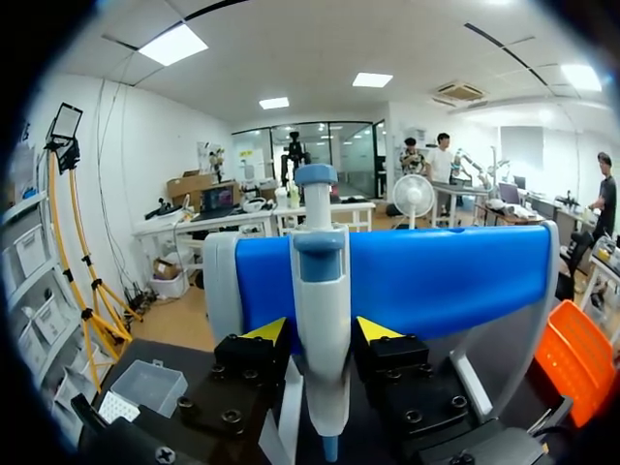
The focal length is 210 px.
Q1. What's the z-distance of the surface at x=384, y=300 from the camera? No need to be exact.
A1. 0.11 m

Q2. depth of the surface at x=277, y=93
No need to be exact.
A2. 3.18 m

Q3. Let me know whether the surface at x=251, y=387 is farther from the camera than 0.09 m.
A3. nope

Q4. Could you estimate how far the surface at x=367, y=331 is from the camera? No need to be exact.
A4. 0.09 m

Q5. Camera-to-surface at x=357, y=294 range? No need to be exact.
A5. 0.11 m

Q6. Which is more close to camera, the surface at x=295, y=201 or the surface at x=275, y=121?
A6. the surface at x=295, y=201

